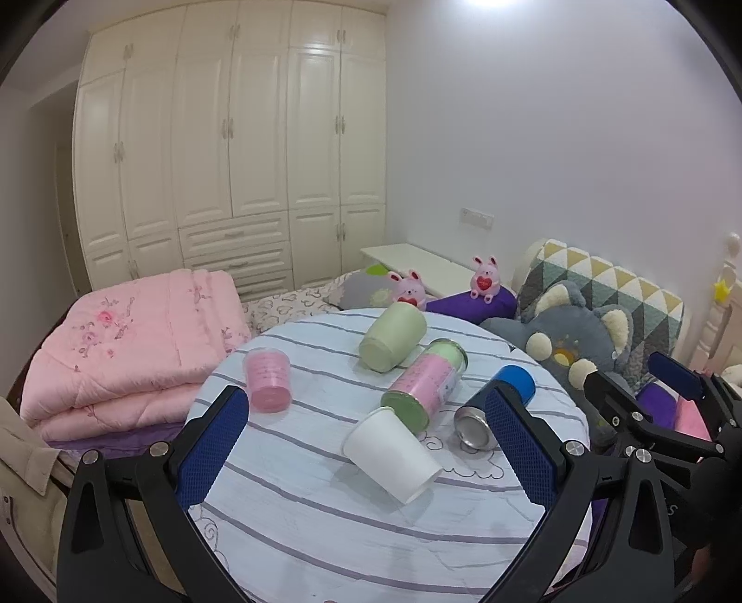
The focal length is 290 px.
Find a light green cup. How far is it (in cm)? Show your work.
Location: (395, 333)
Endpoints: (367, 366), (416, 308)
Apparent size = √((416 − 367)² + (366 − 308)²) = 76 px
Actual size ≈ 12.0 cm
Depth = focal length × actual size / apparent size = 290 × 12.0 / 76 = 45.8 cm
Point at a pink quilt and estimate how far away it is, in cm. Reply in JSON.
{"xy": [130, 356], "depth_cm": 63.2}
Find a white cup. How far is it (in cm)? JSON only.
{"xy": [380, 445], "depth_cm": 24.1}
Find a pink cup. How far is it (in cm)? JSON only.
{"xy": [266, 367], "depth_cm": 34.4}
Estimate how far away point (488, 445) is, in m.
0.271
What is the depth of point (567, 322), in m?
0.726
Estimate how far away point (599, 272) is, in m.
0.759
